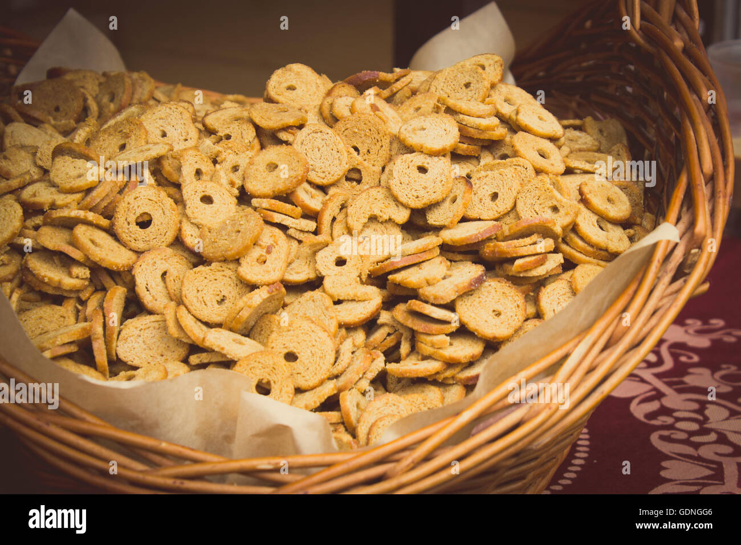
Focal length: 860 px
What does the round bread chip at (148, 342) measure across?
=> 0.039 m
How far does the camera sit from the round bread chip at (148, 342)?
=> 0.470 m
